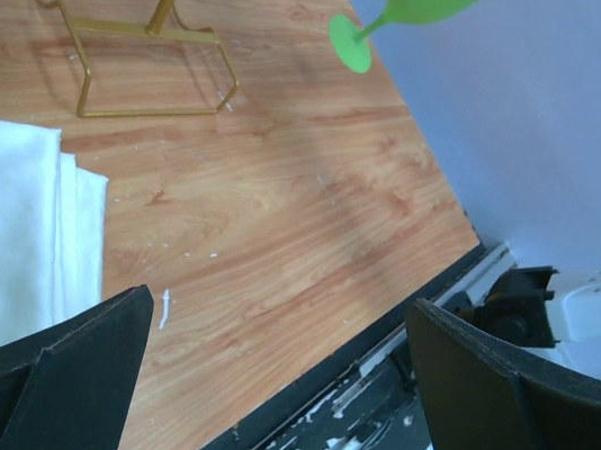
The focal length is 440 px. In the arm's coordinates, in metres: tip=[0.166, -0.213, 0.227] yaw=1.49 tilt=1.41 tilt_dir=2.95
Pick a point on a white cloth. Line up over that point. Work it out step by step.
White cloth: at (8, 217)
Where the gripper would land: (101, 394)
Offset right in the image ≈ -0.090 m
Offset up in the image ≈ 0.101 m
Image right, in the arm's axes = (cos(yaw), sin(yaw)) = (cos(1.49), sin(1.49)) = (0.081, 0.997)
Image up, in the arm's axes = (-sin(yaw), cos(yaw)) = (-0.997, 0.081)
Move = offset right · image right + offset up · image up = -0.090 · (0.081, 0.997) + 0.101 · (-0.997, 0.081) = (-0.108, -0.082) m
New position = tip + move = (0.166, -0.213) + (-0.108, -0.082) = (0.058, -0.295) m
Distance to move = √((-0.108)² + (-0.082)²) = 0.136 m
Lined up before the move (within 0.02 m)? 0.136 ≥ 0.02, so no
